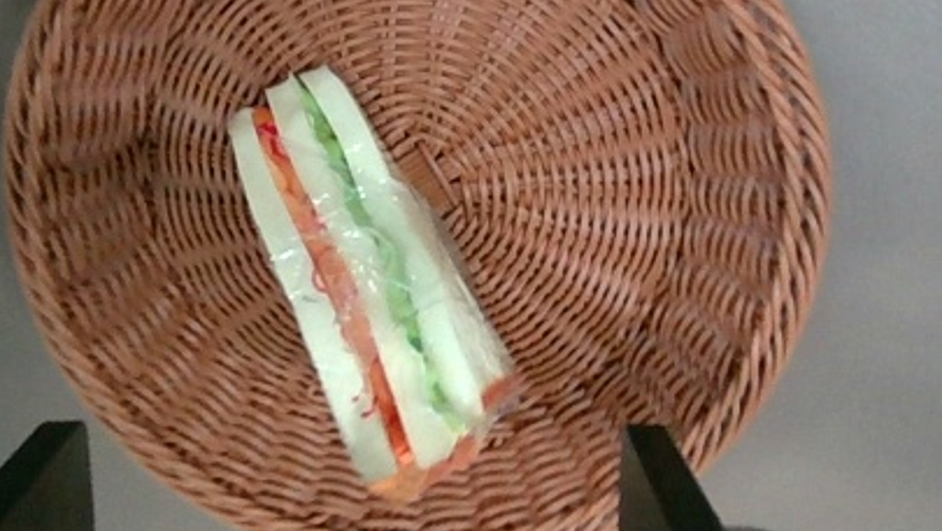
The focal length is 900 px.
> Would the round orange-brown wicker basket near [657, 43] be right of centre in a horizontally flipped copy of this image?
no
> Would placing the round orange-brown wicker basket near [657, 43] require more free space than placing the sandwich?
yes
